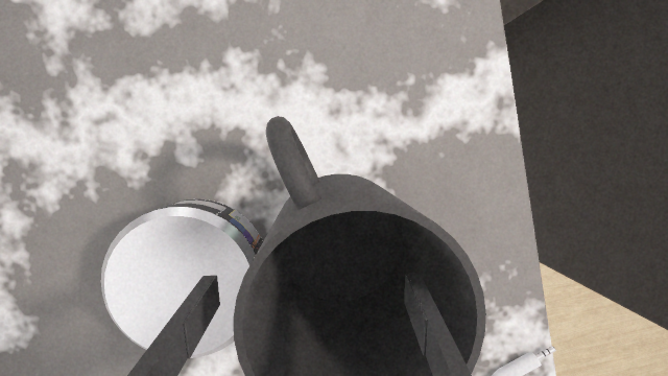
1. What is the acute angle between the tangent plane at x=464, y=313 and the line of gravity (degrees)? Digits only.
0
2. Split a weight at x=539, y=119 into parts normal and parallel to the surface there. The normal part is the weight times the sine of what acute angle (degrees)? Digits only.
0
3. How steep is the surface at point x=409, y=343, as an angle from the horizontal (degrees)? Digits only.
90
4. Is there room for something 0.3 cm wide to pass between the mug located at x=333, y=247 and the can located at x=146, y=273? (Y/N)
Y
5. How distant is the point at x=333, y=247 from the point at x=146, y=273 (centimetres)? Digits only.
10.4
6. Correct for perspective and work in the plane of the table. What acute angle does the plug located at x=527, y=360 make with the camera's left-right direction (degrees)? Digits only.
29
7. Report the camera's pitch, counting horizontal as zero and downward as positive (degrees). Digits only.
82
